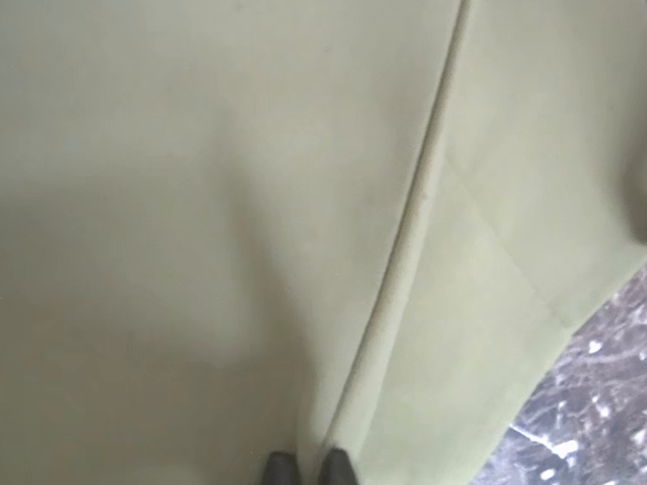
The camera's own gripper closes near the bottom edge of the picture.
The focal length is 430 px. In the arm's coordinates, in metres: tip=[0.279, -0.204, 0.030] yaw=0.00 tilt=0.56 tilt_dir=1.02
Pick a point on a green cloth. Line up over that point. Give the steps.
Green cloth: at (116, 207)
Going straight down, the gripper lands at: (289, 459)
Error right in the image ≈ -0.038 m
Error up in the image ≈ 0.056 m
Image right, in the arm's axes = (cos(yaw), sin(yaw)) = (cos(0.00), sin(0.00)) = (1.000, 0.000)
Image up, in the arm's axes = (-sin(yaw), cos(yaw)) = (0.000, 1.000)
Move = error right * image right + error up * image up = -0.038 * (1.000, 0.000) + 0.056 * (0.000, 1.000) = (-0.038, 0.056) m
Target = tip + move = (0.279, -0.204) + (-0.038, 0.056) = (0.241, -0.148) m
Distance to move = sqrt((-0.038)^2 + 0.056^2) = 0.068 m
Lined up before the move (within 0.02 m)? 0.068 >= 0.02, so no
